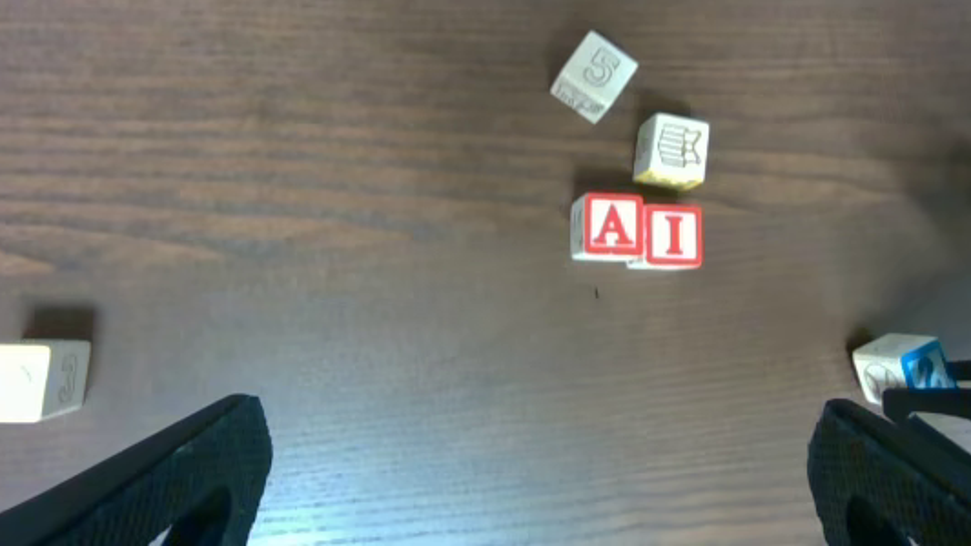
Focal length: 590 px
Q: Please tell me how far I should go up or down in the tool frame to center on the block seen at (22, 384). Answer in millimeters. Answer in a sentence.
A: The up/down offset of the block seen at (22, 384) from the tool axis, in gripper coordinates, is 91 mm down.
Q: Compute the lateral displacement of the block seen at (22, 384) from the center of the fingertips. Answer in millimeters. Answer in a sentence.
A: I need to move sideways to line up with the block seen at (22, 384), and the move is 205 mm left.
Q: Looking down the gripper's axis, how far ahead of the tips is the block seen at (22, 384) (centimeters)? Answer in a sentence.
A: Projected onto the approach axis, the distance from the fingertips to the block seen at (22, 384) comes to 11.0 cm.
